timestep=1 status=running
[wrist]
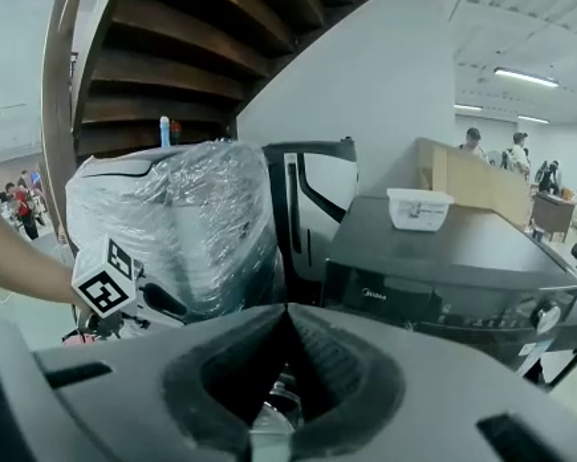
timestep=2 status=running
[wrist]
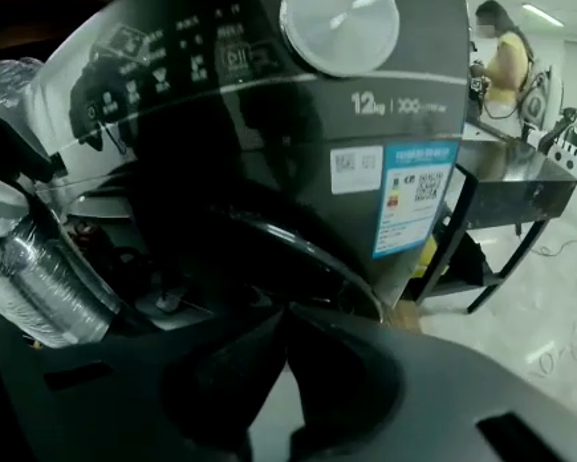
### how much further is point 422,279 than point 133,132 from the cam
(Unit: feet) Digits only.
1.7

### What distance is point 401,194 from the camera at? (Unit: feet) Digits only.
0.5

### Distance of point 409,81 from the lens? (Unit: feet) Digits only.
0.3

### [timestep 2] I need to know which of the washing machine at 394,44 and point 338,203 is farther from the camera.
point 338,203

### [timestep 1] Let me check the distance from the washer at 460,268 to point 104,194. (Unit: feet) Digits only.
2.4

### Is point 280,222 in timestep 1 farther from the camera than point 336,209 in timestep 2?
Yes

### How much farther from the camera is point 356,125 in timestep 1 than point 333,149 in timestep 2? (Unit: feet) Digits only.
3.7

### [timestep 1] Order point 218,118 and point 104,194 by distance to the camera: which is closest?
point 104,194

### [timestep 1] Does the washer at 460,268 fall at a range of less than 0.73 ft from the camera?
No

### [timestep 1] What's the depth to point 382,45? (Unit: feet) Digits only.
3.1

